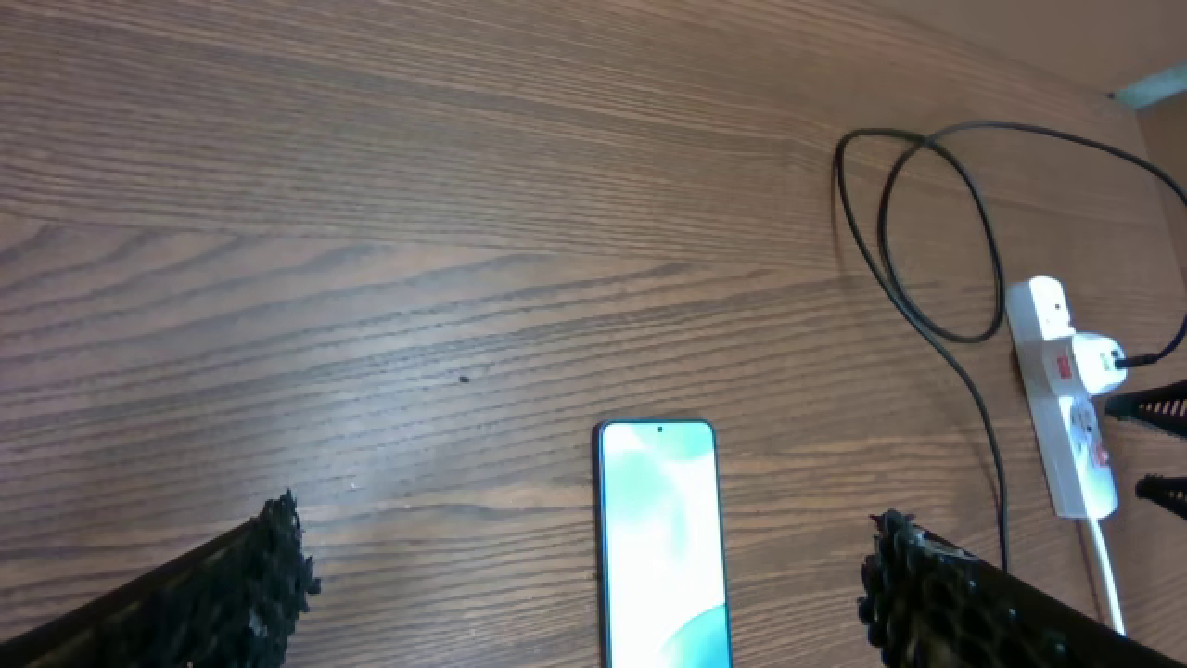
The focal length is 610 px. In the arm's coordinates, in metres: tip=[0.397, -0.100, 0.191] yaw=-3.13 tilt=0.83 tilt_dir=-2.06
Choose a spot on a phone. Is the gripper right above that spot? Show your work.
Phone: at (664, 609)
Going straight down, the gripper lands at: (382, 510)
Gap right in the picture ≈ 0.143 m
Gap up in the picture ≈ -0.050 m
Picture right, in the arm's axes = (cos(yaw), sin(yaw)) = (cos(-3.13), sin(-3.13)) = (-1.000, -0.012)
Picture up, in the arm's axes = (-sin(yaw), cos(yaw)) = (0.012, -1.000)
Move = gap right * picture right + gap up * picture up = 0.143 * (-1.000, -0.012) + (-0.050) * (0.012, -1.000) = (-0.144, 0.048) m
Goal = tip + move = (0.397, -0.100) + (-0.144, 0.048) = (0.253, -0.052) m
Length of the move = sqrt((-0.144)^2 + 0.048^2) = 0.152 m
Lined up (within 0.02 m)? 0.152 >= 0.02, so no
